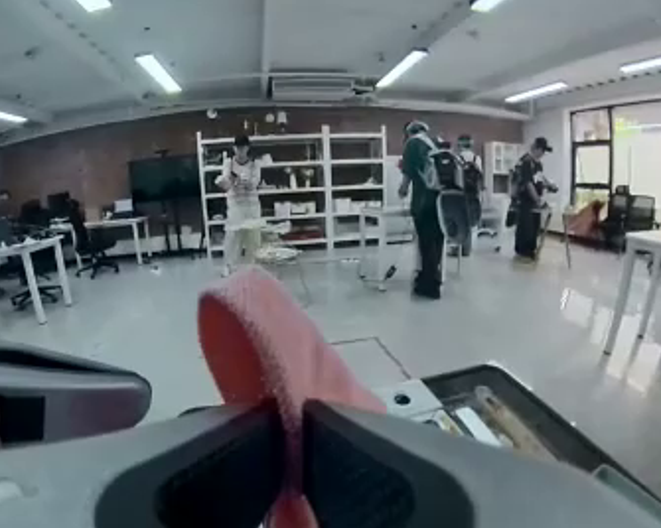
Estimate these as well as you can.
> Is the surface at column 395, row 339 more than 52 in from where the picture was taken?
Yes.
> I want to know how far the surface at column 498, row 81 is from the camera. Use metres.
4.080 m.
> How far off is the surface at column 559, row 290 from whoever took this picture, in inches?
103.8 in.
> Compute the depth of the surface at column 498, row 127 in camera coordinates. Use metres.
4.972 m.
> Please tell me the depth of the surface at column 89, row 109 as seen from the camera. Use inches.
146.1 in.
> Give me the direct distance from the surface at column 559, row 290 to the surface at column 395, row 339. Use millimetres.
1967 mm.
